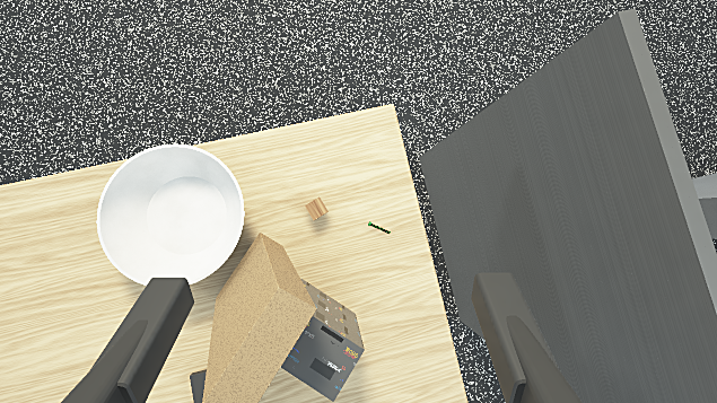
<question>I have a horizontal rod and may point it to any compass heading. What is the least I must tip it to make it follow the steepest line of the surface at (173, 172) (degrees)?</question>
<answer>48</answer>
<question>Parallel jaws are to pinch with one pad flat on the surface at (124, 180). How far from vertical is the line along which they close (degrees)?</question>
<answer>65</answer>
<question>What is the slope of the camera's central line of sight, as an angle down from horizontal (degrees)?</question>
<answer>85</answer>
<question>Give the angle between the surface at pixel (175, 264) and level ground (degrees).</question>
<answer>51</answer>
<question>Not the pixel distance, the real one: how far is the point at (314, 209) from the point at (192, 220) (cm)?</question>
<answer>15</answer>
